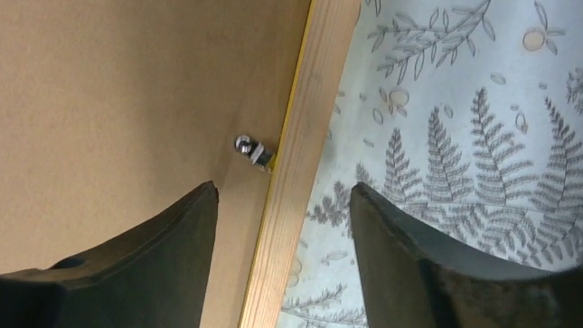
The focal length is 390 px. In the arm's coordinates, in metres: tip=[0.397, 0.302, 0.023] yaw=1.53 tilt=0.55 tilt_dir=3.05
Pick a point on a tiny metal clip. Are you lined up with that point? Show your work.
Tiny metal clip: pixel (248, 145)
Going straight down, the gripper lands at: (282, 178)
Error right in the image ≈ -0.014 m
Error up in the image ≈ 0.013 m
Image right, in the arm's axes = (cos(yaw), sin(yaw)) = (cos(1.53), sin(1.53)) = (0.041, 0.999)
Image up, in the arm's axes = (-sin(yaw), cos(yaw)) = (-0.999, 0.041)
Move = error right · image right + error up · image up = -0.014 · (0.041, 0.999) + 0.013 · (-0.999, 0.041) = (-0.014, -0.013) m
Target = tip + move = (0.397, 0.302) + (-0.014, -0.013) = (0.383, 0.289) m
Distance to move = √((-0.014)² + (-0.013)²) = 0.019 m
Lined up (within 0.02 m)? 0.019 < 0.02, so yes
